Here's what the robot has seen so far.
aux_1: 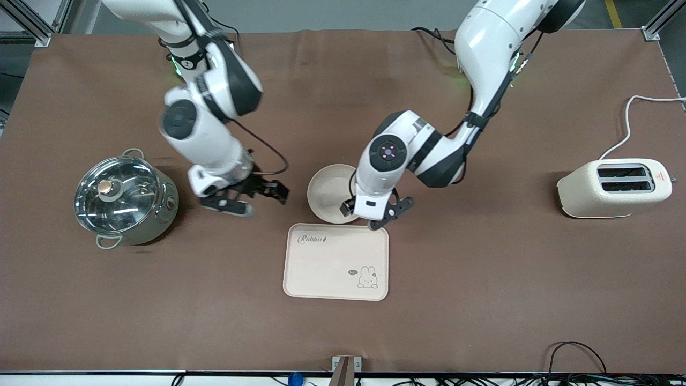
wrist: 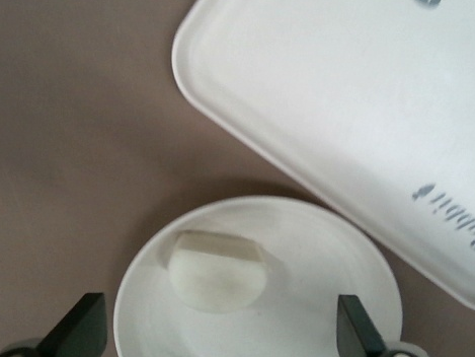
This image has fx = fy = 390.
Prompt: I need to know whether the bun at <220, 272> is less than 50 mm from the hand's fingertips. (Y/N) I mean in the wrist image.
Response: N.

